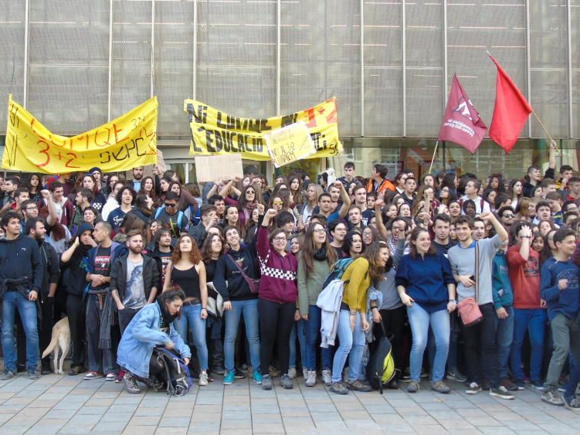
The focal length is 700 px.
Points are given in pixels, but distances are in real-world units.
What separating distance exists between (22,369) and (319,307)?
13.7 ft

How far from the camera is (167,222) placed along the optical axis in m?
10.4

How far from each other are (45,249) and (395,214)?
5.02 meters

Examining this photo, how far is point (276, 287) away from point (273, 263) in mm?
306

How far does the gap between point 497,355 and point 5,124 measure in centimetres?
1222

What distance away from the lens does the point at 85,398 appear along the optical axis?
824cm

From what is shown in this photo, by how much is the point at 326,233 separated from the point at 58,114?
927 centimetres

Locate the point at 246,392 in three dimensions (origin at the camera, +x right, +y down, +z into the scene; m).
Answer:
(-0.53, 2.15, 8.63)

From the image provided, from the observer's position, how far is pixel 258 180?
1178cm

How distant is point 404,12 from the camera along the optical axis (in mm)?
16834

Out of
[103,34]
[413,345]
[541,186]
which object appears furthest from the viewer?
[103,34]

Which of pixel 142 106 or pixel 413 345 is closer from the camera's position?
pixel 413 345

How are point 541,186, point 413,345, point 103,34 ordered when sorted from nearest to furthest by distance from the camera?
point 413,345 < point 541,186 < point 103,34

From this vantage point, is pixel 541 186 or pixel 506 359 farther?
pixel 541 186

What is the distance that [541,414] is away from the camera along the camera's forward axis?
7.79m

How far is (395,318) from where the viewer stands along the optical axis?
9.11m

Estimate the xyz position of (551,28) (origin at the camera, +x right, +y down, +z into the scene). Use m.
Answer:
(6.25, -4.52, 17.05)

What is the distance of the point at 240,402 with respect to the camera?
26.6 feet

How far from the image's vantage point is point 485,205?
38.4 ft

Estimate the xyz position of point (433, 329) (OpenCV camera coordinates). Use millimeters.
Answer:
(1778, 1388, 8779)

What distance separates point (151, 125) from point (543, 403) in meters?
9.21

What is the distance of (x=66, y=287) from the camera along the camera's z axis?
31.2ft

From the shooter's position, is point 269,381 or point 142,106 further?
point 142,106
